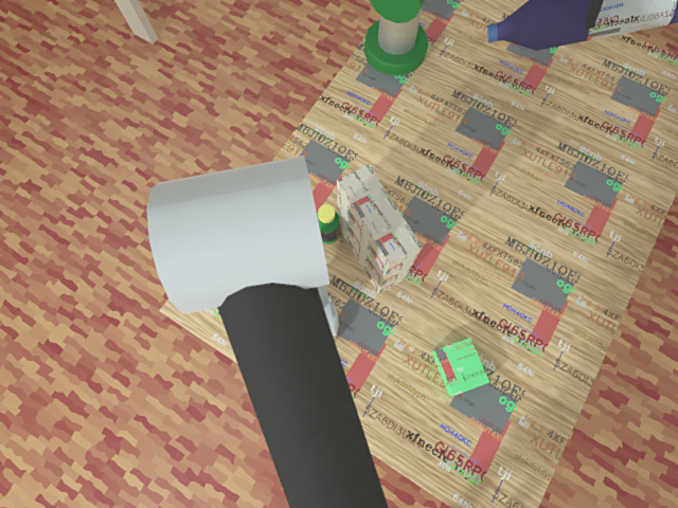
Q: What's the depth to the bottle seen at column 572, row 18?
[A] 37 centimetres
[B] 72 centimetres
[C] 137 centimetres
A: B
Q: Please compare the box seen at column 460, row 366 and the point at column 585, row 56 and say which is nearer to the camera.
[A] the box seen at column 460, row 366
[B] the point at column 585, row 56
A: A
Q: closer one? the point at column 577, row 34 / the point at column 450, row 80
[A] the point at column 450, row 80
[B] the point at column 577, row 34
A: B
Q: Work out how far the point at column 474, row 347 is from the camera's viewpoint.
[A] 79 centimetres
[B] 22 centimetres
[C] 42 centimetres
A: A
Q: Which is at less depth: the point at column 146, row 476 or the point at column 440, row 358?
[A] the point at column 440, row 358
[B] the point at column 146, row 476
A: A
Q: Give me the range from the camera to the point at column 329, row 170.
[A] 202 centimetres
[B] 93 centimetres
A: B
